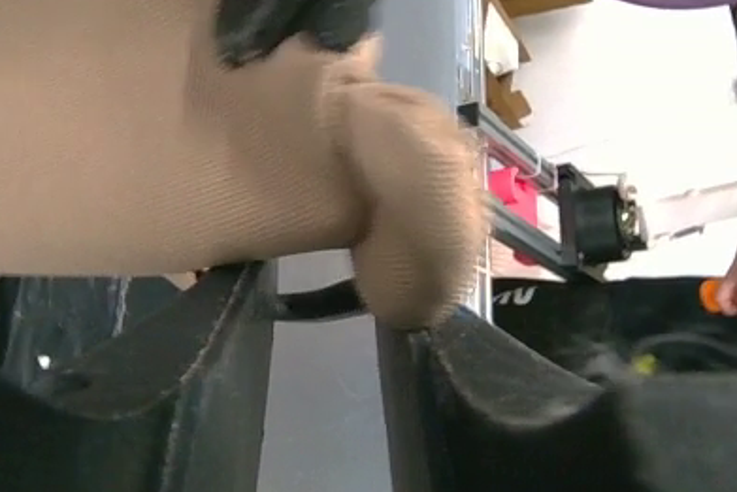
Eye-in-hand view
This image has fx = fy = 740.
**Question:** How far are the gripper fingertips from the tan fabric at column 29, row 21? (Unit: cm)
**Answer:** I estimate 7.0 cm.

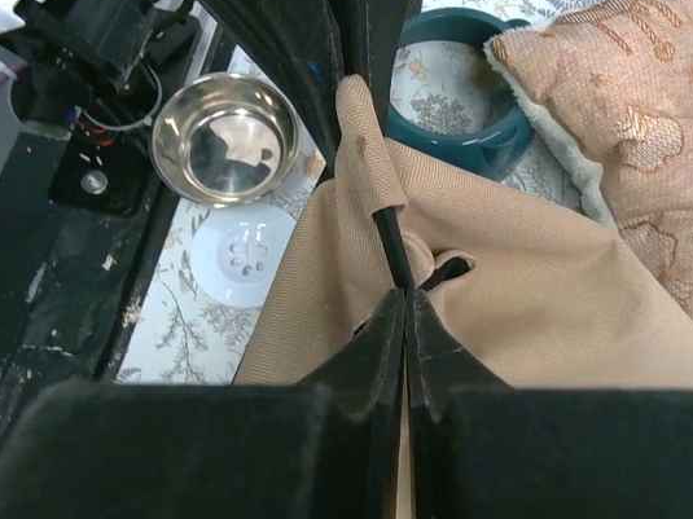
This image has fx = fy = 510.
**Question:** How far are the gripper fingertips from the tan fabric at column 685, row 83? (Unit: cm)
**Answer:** I estimate 32.9 cm.

